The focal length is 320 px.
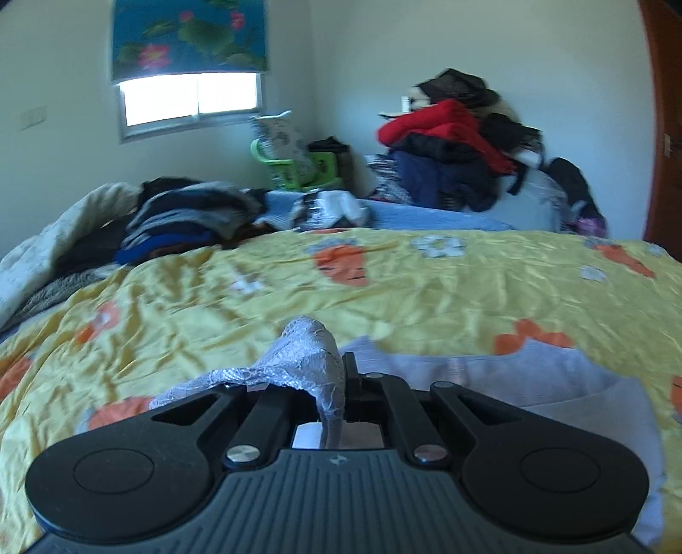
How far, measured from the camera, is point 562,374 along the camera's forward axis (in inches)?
9.50

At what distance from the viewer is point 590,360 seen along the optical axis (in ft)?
0.79

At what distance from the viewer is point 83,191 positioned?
133.0cm

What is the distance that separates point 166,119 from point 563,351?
7.231ft

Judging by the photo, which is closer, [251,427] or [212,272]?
[251,427]

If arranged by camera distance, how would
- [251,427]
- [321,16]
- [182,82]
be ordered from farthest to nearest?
[321,16]
[182,82]
[251,427]

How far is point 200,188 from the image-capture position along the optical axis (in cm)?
62.4

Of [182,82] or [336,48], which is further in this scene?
[336,48]

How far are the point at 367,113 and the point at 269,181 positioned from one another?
92.5cm

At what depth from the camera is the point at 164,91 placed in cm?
154.2

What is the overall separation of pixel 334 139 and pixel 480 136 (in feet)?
4.68

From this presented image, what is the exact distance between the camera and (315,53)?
7.421 ft

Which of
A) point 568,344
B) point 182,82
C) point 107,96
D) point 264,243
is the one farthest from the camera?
point 182,82

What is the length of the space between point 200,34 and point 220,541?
2.44 m

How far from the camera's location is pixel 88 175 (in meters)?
1.33

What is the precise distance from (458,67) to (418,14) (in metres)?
0.52

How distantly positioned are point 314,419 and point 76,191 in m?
1.98

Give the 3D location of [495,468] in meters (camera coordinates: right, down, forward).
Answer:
(0.032, 0.037, 0.050)

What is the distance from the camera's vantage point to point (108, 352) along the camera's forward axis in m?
0.31

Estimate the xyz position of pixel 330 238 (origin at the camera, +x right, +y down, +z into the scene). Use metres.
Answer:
(-0.013, -0.084, 0.605)

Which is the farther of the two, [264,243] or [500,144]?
[500,144]

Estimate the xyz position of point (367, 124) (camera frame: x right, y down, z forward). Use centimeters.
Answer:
(23.0, -122.6, 225.4)

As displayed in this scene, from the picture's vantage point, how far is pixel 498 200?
1395 mm
